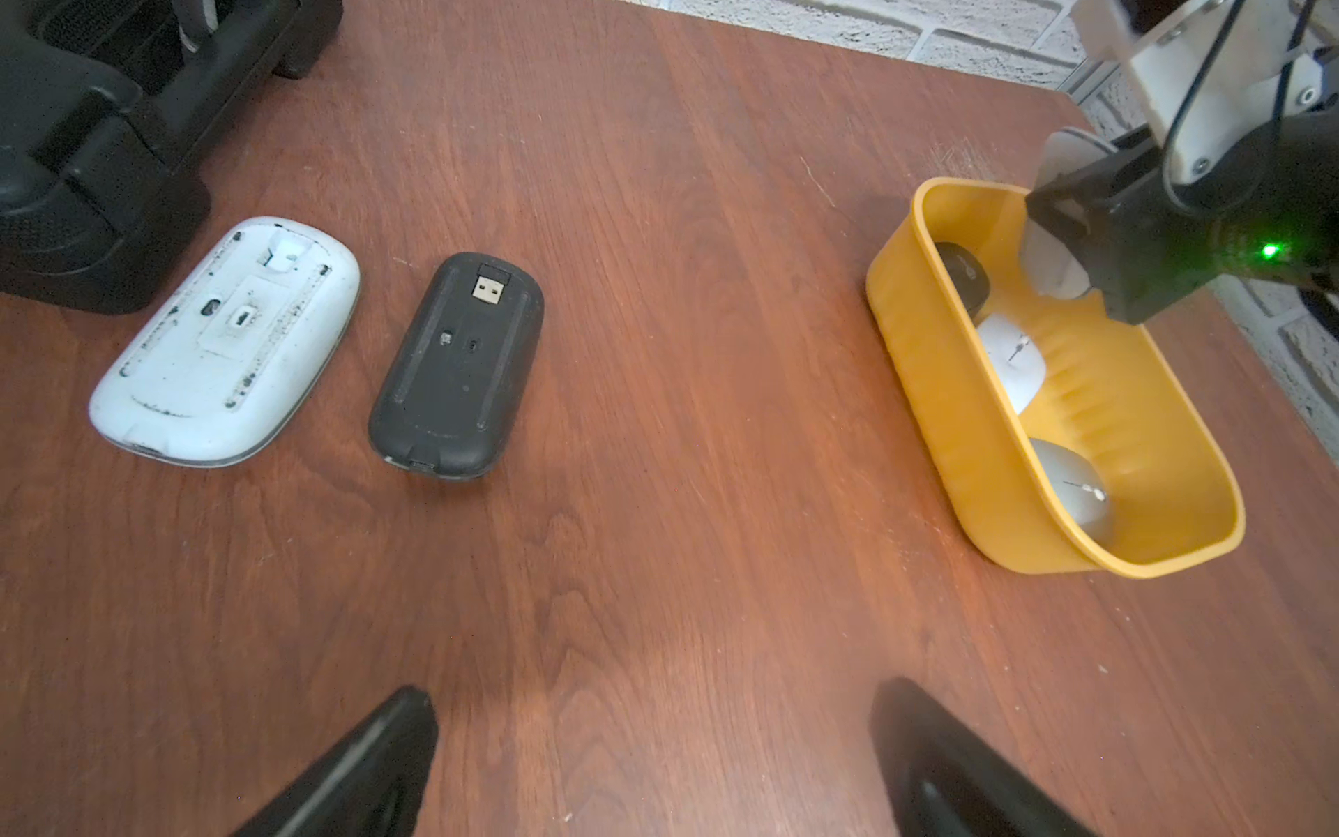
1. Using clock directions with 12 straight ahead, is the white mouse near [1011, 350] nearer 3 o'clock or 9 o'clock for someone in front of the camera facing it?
9 o'clock
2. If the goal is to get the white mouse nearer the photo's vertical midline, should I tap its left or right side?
right
